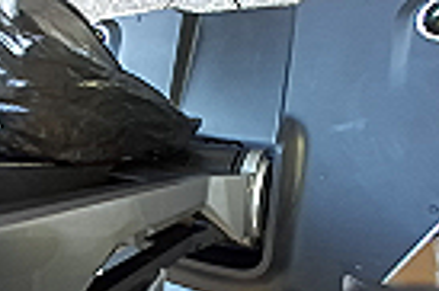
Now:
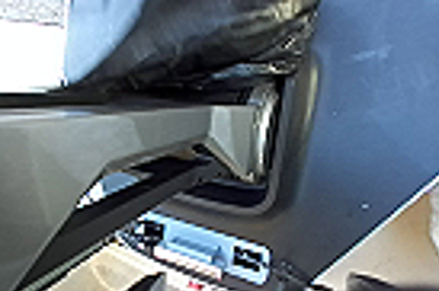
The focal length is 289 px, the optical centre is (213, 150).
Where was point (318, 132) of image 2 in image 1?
[308, 195]
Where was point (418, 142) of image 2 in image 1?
[400, 205]
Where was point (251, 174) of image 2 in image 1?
[247, 238]
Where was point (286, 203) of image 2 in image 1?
[282, 265]
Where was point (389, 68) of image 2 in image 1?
[367, 138]
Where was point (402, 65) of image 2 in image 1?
[378, 135]
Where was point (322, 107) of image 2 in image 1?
[310, 172]
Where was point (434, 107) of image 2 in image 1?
[411, 172]
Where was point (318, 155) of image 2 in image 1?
[310, 217]
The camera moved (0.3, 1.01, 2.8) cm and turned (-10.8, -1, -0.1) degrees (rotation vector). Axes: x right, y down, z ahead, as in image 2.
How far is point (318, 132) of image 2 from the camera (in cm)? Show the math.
Same point in image 1: (308, 195)
Lens distortion: small
Without the rotation = (308, 195) rotated by (10.8, 1, 0.1) degrees = (312, 140)
Shift in y = 140 - 132 = 8 px, too small to triangulate
Estimated depth ≈ 35.8 cm
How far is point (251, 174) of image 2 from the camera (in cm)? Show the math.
Same point in image 1: (247, 238)
Lens distortion: small
Without the rotation = (247, 238) rotated by (10.8, 1, 0.1) degrees = (251, 181)
Shift in y = 181 - 174 = 7 px, too small to triangulate
Estimated depth ≈ 33.0 cm
